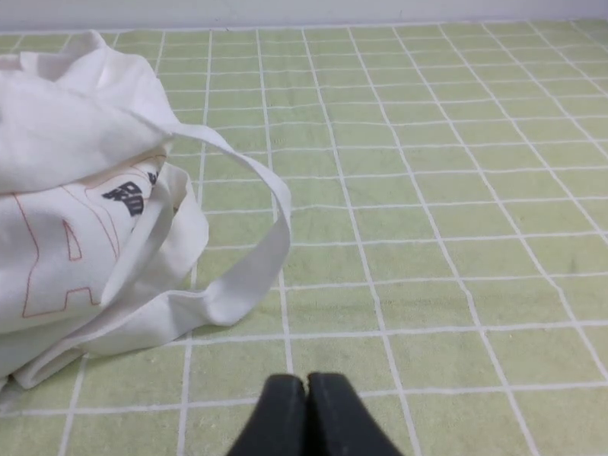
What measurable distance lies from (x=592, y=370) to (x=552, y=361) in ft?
0.05

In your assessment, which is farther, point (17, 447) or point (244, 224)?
point (244, 224)

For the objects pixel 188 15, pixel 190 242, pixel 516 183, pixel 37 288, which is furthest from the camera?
pixel 188 15

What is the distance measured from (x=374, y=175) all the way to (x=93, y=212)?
0.25 metres

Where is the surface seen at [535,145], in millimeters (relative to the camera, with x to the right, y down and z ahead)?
(156, -56, 477)

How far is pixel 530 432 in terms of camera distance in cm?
9.8

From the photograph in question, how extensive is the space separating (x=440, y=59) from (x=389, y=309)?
35.3 cm

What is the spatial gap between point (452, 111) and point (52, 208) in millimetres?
377

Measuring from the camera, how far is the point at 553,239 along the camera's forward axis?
14.97 inches

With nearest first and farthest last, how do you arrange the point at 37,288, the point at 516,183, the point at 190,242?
the point at 37,288 → the point at 190,242 → the point at 516,183

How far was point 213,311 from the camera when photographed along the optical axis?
0.30m

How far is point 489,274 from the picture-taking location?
1.151 ft

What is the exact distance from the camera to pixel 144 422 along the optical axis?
0.26 meters

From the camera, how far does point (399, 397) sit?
0.914ft

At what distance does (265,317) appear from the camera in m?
0.31

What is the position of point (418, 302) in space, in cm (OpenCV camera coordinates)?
(5.4, 3.5, 32.9)

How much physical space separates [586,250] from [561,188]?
0.07 metres

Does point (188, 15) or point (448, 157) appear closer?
point (448, 157)

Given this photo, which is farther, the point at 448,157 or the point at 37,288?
the point at 448,157

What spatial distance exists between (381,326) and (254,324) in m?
0.06

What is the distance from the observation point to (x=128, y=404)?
26.8 centimetres

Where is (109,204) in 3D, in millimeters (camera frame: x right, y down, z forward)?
(-63, -8, 219)

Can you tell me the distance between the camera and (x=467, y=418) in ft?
0.89
